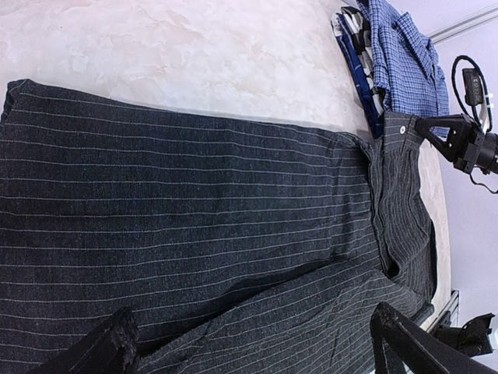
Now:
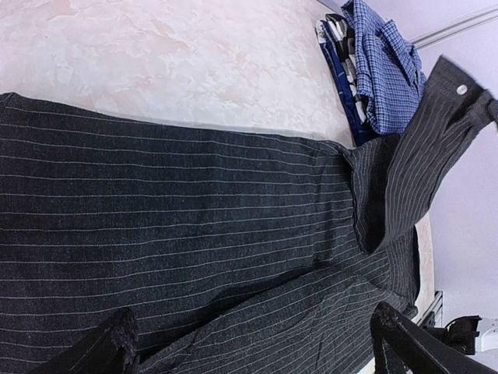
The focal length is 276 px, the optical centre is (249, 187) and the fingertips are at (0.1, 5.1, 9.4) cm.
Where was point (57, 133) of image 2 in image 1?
[71, 119]
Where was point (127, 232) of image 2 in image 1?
[140, 219]
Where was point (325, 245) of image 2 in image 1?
[342, 239]
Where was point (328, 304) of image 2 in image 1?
[345, 298]
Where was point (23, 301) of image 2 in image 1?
[32, 287]
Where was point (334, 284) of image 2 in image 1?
[352, 278]
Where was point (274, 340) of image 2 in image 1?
[289, 335]
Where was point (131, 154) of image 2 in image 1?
[146, 141]
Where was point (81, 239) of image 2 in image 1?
[93, 226]
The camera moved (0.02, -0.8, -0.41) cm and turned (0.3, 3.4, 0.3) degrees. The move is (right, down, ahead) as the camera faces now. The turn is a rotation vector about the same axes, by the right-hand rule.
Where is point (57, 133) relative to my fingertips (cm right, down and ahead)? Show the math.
Match in image 1: (71, 119)
Lens distortion: too large to triangulate
Estimated depth ≈ 15.4 cm
Right of the camera ≈ -13.2 cm
Down from the camera ≈ -3.7 cm
Offset = (right, down, depth) - fingertips = (-13.2, -3.7, 15.4) - (0.1, 5.1, 9.4) = (-13.3, -8.8, 6.0) cm
Is that point where the fingertips would close? no
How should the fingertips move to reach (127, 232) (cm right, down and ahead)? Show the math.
Match in image 1: (140, 219)
Lens distortion: too large to triangulate
Estimated depth ≈ 18.2 cm
Right of the camera ≈ -8.8 cm
Down from the camera ≈ 3.2 cm
Offset = (right, down, depth) - fingertips = (-8.8, 3.2, 18.2) - (0.1, 5.1, 9.4) = (-8.9, -1.9, 8.8) cm
Is that point where the fingertips would close? no
